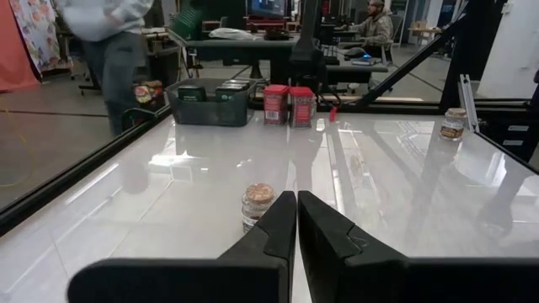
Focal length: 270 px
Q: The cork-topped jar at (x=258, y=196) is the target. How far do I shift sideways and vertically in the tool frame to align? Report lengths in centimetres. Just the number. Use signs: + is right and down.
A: (-2.4, 8.2)
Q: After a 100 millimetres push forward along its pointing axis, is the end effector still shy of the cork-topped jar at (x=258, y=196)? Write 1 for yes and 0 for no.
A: 1
